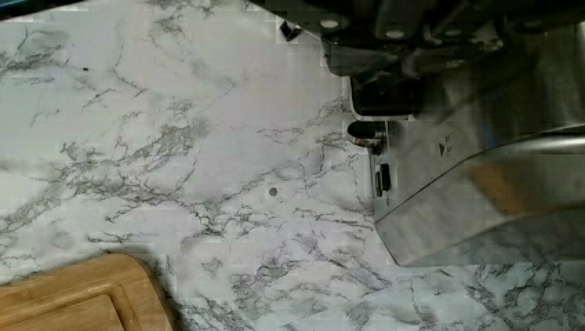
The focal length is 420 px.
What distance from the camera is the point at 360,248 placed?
0.290 m

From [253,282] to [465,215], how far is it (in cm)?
16.1

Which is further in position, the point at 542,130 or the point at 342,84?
the point at 342,84

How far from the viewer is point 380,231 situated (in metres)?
0.263

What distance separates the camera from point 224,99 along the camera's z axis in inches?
12.64

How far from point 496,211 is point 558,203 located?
0.073 feet

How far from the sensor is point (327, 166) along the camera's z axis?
12.11 inches

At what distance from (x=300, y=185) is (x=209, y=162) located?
0.068 m

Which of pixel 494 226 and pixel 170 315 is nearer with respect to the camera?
pixel 494 226

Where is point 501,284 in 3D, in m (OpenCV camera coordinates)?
(0.135, 0.083, 0.286)

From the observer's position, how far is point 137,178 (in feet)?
0.986

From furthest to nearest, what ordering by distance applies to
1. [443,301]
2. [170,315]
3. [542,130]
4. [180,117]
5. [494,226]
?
[180,117], [443,301], [170,315], [494,226], [542,130]

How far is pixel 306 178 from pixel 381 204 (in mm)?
70

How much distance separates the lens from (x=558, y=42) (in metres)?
0.133

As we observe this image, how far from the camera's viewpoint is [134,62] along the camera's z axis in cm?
32.8

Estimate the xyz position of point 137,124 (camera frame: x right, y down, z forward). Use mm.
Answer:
(-119, -26, 313)

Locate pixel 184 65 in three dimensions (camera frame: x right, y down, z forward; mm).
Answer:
(-89, -73, 329)

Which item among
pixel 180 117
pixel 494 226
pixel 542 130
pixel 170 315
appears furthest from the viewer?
pixel 180 117

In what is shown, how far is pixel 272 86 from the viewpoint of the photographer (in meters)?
0.325

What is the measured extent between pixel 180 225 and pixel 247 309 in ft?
0.238

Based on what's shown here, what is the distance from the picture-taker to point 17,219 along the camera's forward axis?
0.947ft

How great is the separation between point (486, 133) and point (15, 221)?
0.975ft

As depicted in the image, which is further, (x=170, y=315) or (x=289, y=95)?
(x=289, y=95)
